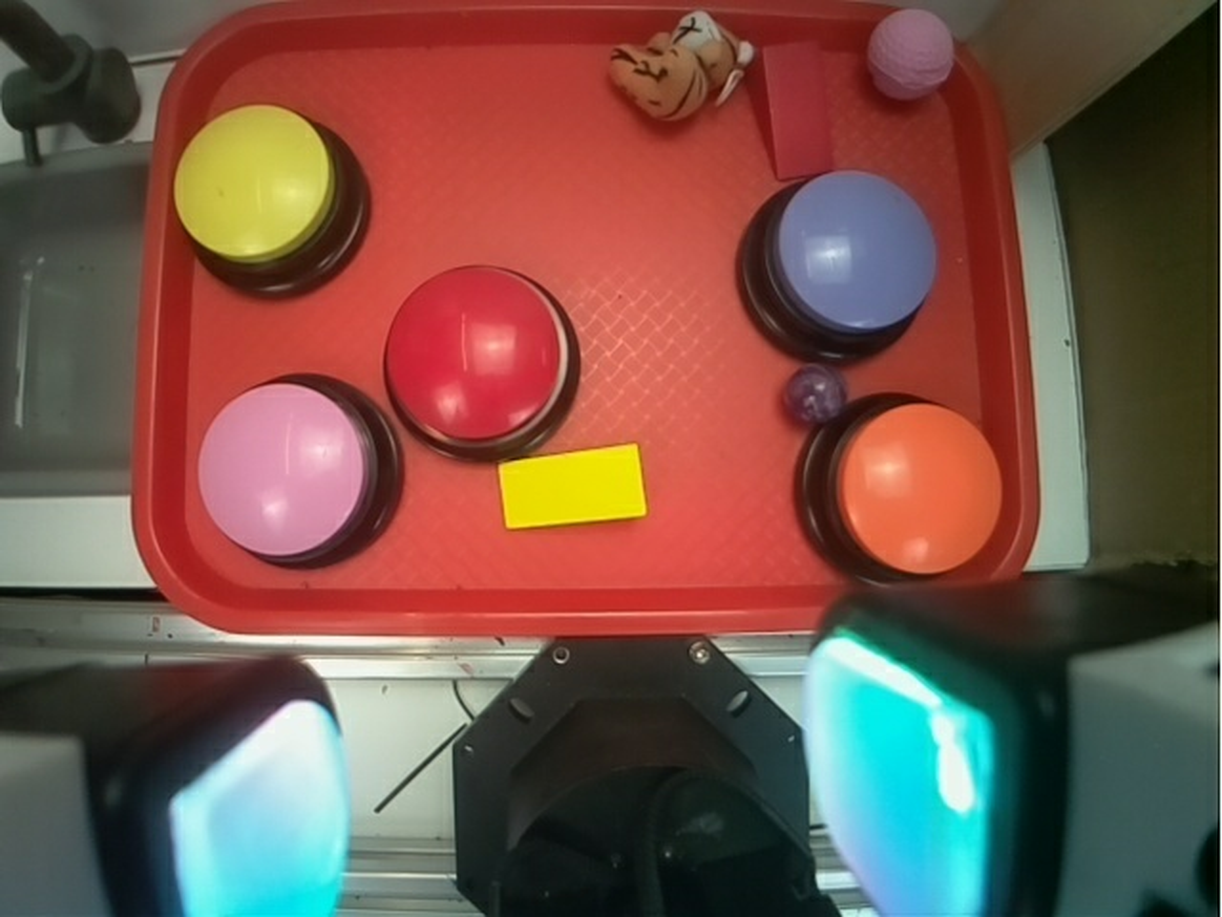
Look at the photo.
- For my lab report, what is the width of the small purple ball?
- 2.7cm
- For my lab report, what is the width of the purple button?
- 7.3cm
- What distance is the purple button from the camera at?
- 26.3cm
